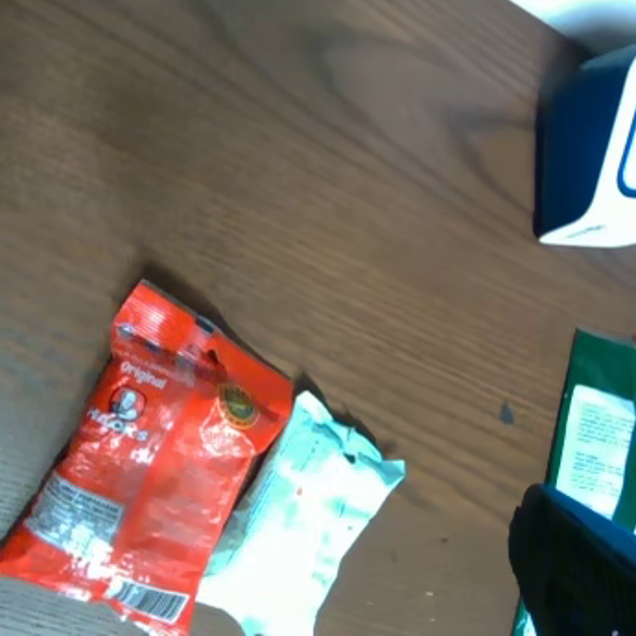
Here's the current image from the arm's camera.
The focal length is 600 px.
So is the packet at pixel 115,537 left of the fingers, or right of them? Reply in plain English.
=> I'd say left.
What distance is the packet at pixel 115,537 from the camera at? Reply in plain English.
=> 29.8 cm.
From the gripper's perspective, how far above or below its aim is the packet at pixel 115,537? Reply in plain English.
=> Target offset 16.3 cm down.
